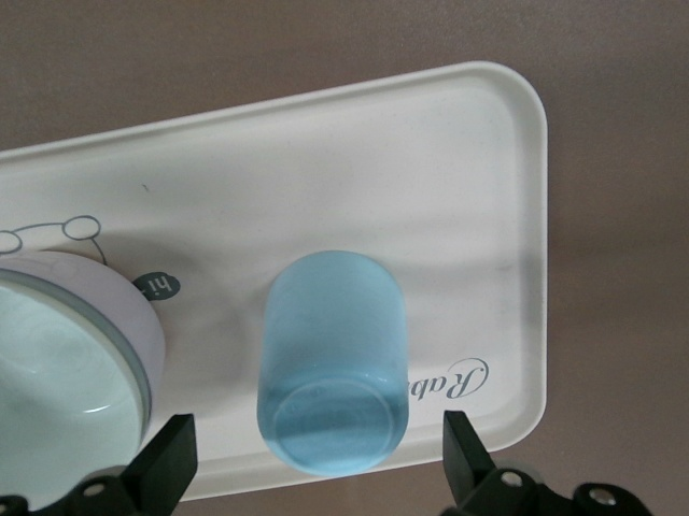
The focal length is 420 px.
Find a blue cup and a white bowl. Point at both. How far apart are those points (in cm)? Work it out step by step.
Blue cup: pixel (332, 360), depth ≈ 14.3 cm
White bowl: pixel (59, 387), depth ≈ 22.2 cm
Offset in the image plane ≈ 15.3 cm
Depth offset = 22.2 - 14.3 = 7.9 cm
Straight-line distance = √(offset in the image plane² + depth offset²) = √(15.3² + 7.9²) = 17.2 cm
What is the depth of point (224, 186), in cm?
19.9
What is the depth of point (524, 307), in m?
0.230
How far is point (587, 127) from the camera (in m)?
0.196
